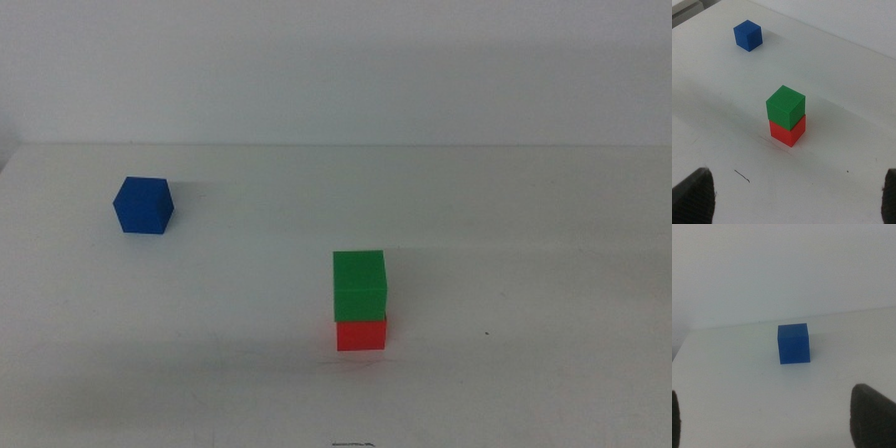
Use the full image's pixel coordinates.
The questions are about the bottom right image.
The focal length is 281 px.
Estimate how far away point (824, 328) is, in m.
0.583
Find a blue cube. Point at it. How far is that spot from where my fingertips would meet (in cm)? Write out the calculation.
Where the fingertips would meet: pixel (770, 405), depth ≈ 11.9 cm
Blue cube: pixel (794, 343), depth ≈ 45.6 cm
Ahead = object depth − fingertip depth = 45.6 − 11.9 = 33.7 cm
Right of the fingertips ≈ 5.0 cm
Down from the fingertips ≈ -1.8 cm
Distance = √(ahead² + right² + down²) = √(33.7² + 5.0² + (-1.8)²) = 34.1 cm
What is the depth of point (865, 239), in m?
0.571
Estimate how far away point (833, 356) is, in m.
0.481
